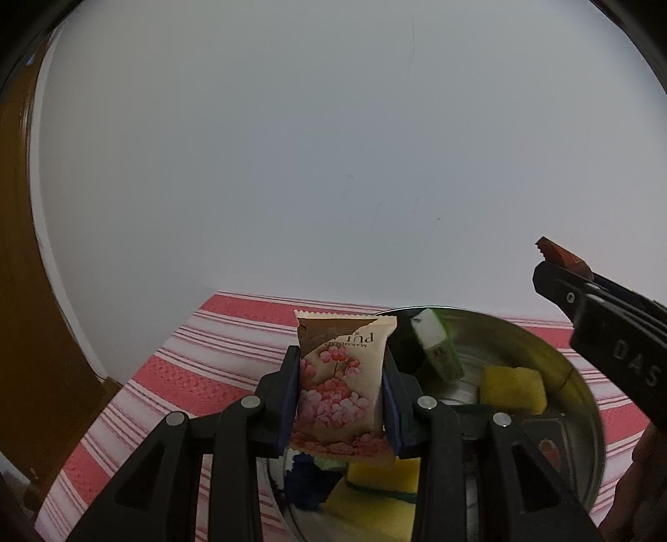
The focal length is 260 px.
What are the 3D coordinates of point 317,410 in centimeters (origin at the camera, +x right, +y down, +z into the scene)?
(-0.7, 4.8, 9.1)

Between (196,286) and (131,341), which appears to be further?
(131,341)

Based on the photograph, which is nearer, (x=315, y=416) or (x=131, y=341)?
(x=315, y=416)

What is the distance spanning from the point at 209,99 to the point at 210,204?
19.2 cm

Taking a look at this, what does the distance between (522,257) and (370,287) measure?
0.27m

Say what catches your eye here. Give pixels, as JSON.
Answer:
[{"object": "round metal bowl", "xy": [584, 400]}, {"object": "brown wooden door", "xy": [25, 292]}]

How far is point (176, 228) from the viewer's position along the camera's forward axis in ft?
1.45

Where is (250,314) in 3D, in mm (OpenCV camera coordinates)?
(-136, 50, 400)

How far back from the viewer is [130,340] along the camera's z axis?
713mm

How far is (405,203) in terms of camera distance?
354mm

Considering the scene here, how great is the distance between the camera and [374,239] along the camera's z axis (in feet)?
1.29

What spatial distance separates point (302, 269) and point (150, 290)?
0.45m

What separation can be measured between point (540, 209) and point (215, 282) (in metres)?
0.61

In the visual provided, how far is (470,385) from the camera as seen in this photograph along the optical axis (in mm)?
195

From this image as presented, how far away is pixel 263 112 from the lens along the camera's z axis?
30.8cm

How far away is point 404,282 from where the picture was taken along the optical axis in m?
0.42

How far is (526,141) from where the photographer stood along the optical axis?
10.13 inches
